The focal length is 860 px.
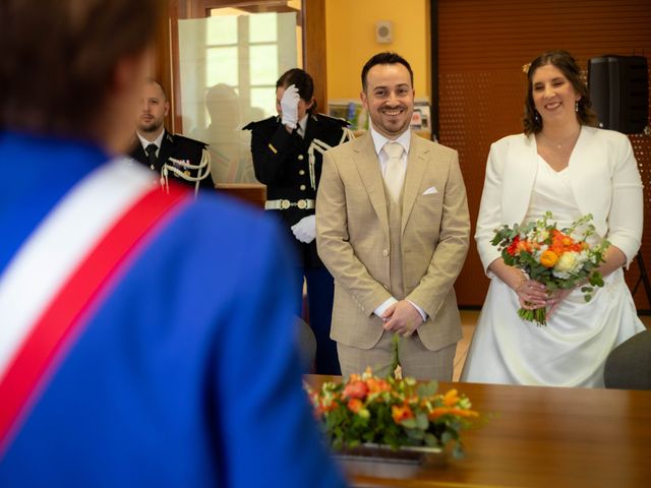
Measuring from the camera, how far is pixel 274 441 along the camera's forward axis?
0.62 meters

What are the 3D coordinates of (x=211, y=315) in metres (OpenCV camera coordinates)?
(-0.08, 0.05, 0.60)

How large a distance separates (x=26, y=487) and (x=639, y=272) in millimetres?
7141

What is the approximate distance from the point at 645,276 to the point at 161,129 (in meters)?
3.09

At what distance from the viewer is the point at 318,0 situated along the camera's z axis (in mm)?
6051

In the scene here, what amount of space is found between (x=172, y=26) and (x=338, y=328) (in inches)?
140

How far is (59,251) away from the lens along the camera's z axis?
0.62 metres

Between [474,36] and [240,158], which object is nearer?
[240,158]

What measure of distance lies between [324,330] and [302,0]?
107 inches

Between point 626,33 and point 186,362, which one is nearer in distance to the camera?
point 186,362

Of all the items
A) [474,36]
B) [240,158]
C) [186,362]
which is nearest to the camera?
[186,362]

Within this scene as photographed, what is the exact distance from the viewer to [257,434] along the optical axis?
620mm

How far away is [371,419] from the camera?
192cm

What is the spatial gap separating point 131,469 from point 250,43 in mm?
5711

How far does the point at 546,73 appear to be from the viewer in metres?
3.41

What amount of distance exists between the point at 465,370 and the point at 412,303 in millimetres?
519

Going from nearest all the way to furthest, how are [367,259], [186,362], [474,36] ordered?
[186,362] → [367,259] → [474,36]

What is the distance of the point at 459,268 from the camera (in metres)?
3.30

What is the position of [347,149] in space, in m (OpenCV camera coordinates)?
(0.09, -0.37, 3.39)

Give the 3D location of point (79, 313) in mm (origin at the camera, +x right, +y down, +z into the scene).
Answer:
(-173, 49, 608)

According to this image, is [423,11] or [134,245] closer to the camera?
[134,245]

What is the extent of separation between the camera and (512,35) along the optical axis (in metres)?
7.23

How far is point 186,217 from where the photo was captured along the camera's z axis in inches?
25.1
